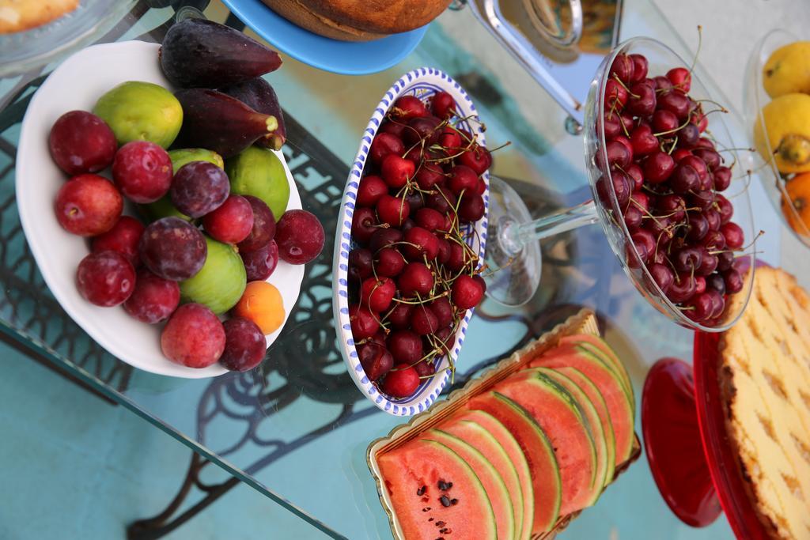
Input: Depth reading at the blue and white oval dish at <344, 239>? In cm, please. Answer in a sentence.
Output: Along the camera's viewing axis, the blue and white oval dish at <344, 239> is 60.5 centimetres out.
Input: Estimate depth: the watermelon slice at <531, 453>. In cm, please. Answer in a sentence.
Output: The watermelon slice at <531, 453> lies at roughly 74.6 centimetres from the camera.
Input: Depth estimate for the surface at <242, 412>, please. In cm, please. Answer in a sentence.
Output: The distance from the camera to the surface at <242, 412> comes out to 61.7 centimetres.
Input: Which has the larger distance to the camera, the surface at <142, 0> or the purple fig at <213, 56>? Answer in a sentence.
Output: As for the surface at <142, 0> and the purple fig at <213, 56>, the farther away is the surface at <142, 0>.
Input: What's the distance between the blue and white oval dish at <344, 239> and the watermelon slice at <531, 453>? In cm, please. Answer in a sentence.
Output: Measured in 3D, the distance from the blue and white oval dish at <344, 239> to the watermelon slice at <531, 453> is 27.6 centimetres.
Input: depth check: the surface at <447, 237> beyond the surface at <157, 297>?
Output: Yes
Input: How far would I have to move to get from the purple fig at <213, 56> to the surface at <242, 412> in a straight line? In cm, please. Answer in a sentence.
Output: Going straight from the purple fig at <213, 56> to the surface at <242, 412> covers 25.0 centimetres.
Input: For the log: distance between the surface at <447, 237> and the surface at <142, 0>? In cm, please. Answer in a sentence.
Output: The Euclidean distance from the surface at <447, 237> to the surface at <142, 0> measures 28.5 centimetres.
